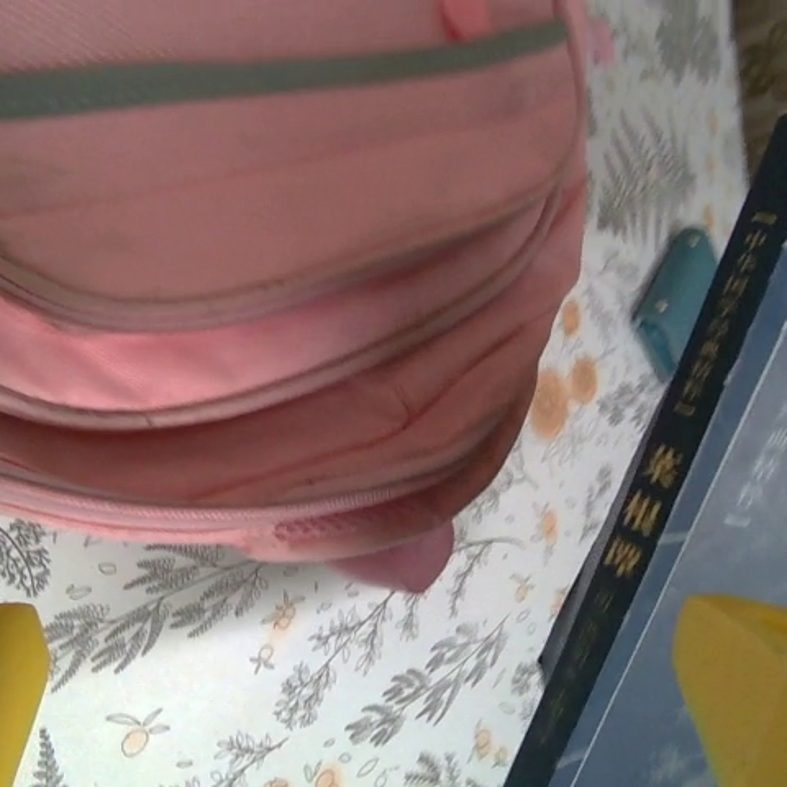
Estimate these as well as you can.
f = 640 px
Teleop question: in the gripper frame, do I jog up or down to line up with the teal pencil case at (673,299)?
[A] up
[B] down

[B]

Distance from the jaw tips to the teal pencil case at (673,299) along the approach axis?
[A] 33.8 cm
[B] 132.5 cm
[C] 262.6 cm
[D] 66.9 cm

[A]

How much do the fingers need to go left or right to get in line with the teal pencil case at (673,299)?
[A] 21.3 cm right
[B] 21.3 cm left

[A]

